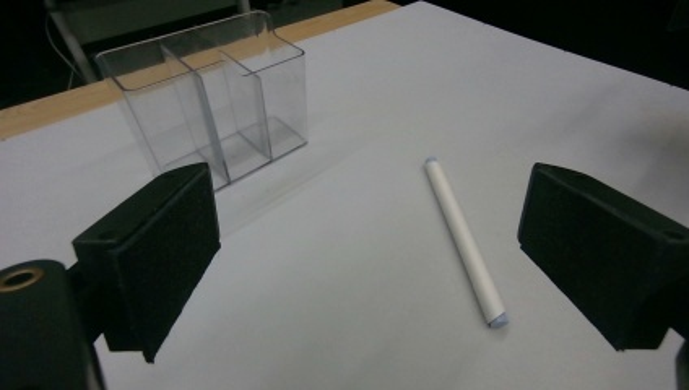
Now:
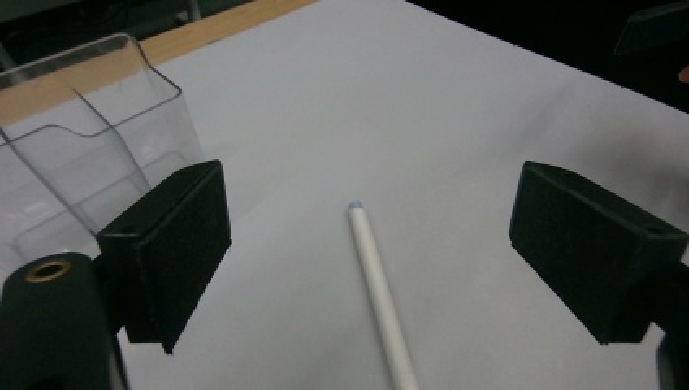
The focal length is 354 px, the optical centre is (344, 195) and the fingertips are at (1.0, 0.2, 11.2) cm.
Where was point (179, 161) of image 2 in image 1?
[278, 125]
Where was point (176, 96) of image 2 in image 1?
[299, 56]
